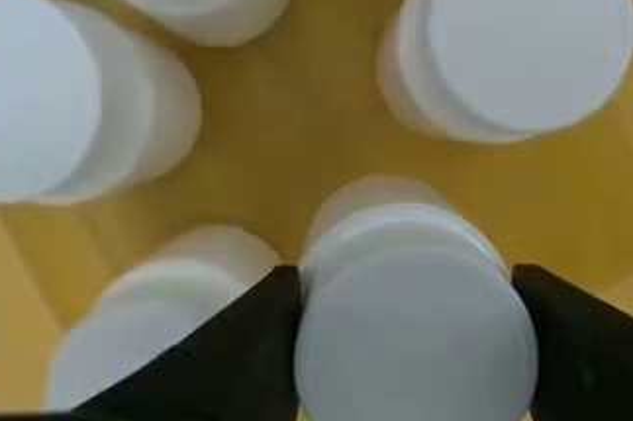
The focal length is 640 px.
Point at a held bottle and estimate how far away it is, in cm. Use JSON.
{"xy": [414, 341], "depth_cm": 9.1}
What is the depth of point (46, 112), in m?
0.10
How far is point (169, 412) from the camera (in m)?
0.06
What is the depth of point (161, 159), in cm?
14.6
